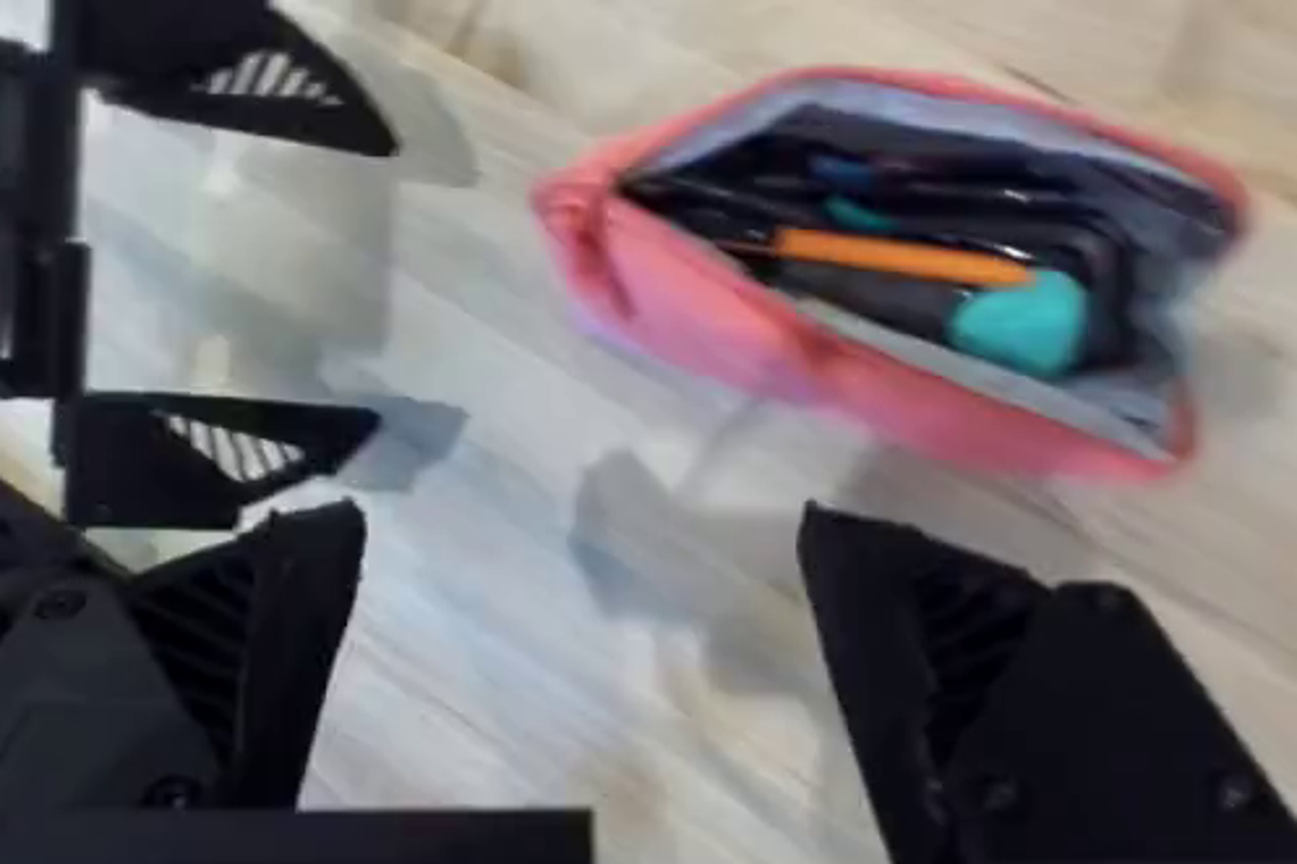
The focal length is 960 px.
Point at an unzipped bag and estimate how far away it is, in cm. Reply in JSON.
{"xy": [828, 366], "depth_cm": 30.2}
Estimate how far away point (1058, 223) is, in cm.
32.0
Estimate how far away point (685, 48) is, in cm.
37.8
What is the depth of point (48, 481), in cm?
47.8
